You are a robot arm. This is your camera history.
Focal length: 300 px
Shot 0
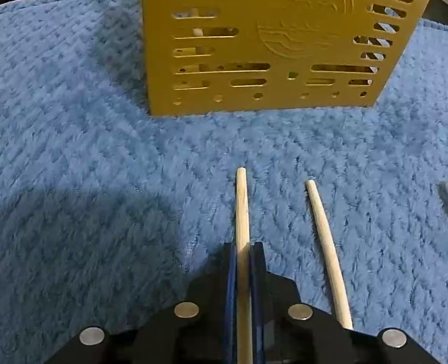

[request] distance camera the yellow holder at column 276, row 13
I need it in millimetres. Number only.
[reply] 120
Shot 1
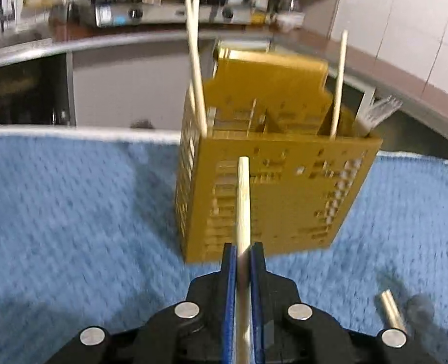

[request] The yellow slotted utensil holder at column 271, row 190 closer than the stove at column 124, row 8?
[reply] Yes.
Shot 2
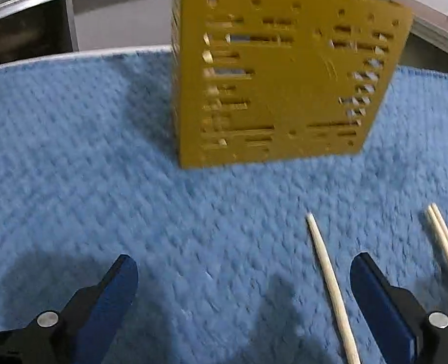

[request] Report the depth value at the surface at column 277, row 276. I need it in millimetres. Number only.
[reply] 161
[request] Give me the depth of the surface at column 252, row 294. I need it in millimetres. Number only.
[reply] 154
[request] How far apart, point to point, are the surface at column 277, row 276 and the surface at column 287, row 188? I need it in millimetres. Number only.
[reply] 66
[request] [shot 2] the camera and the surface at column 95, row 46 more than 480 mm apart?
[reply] Yes.
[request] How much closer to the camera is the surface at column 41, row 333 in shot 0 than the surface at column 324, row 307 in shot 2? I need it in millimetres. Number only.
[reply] 51
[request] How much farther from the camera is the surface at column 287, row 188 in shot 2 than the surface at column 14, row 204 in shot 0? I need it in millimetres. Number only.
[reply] 79
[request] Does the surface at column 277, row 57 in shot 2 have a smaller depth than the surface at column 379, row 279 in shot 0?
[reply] No.
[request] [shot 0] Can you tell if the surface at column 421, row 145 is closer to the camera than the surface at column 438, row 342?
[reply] No.
